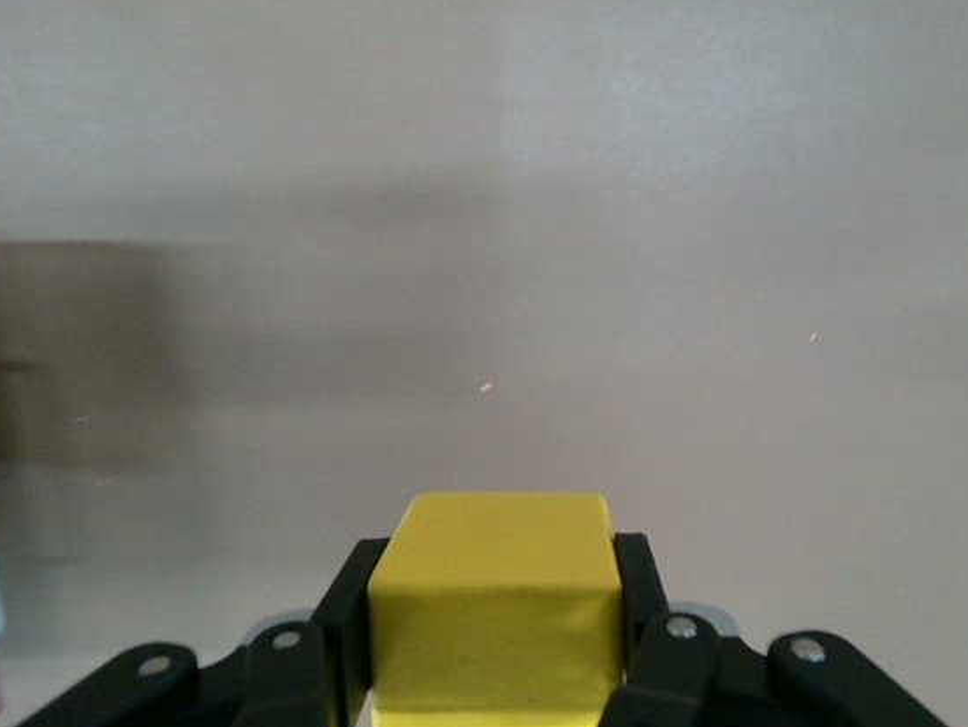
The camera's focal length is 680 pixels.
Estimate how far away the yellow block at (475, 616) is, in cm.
13.1
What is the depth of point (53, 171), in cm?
47.9
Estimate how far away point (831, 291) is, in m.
0.498
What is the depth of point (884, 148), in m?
0.472
